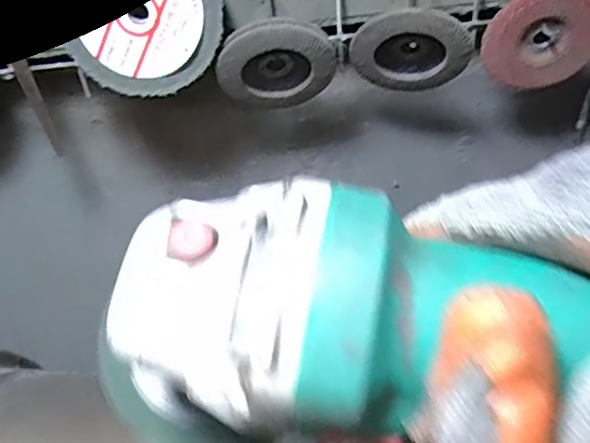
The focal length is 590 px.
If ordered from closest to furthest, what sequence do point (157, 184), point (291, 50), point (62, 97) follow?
point (291, 50)
point (62, 97)
point (157, 184)

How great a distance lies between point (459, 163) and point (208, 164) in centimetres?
25.0

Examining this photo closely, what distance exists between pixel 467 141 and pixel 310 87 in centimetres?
18.6

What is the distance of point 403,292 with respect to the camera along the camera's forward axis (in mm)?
153

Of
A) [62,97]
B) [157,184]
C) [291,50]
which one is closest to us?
[291,50]

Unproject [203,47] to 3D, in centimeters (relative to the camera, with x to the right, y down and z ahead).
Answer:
(-6.9, -13.0, 43.8)

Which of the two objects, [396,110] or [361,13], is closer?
[361,13]

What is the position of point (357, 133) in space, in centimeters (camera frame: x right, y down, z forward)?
(6.0, -8.6, 57.1)

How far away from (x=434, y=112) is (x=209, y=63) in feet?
0.741

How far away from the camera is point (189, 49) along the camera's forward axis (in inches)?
17.22

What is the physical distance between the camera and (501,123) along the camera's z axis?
0.556 m

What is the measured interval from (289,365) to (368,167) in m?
0.460

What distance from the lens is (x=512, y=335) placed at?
13.1 centimetres

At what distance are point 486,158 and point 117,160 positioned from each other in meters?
0.367

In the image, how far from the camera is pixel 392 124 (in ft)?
1.866

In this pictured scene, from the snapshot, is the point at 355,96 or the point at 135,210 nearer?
the point at 355,96

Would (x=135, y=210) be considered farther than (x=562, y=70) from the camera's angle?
Yes

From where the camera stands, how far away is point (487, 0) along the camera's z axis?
0.455 metres

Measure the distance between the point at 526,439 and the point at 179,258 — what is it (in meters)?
0.104

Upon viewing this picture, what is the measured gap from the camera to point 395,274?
15.4cm

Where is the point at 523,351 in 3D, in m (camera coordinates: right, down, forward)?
(0.051, 0.029, 0.130)

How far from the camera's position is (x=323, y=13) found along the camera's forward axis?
1.494 feet

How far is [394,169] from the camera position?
596 millimetres
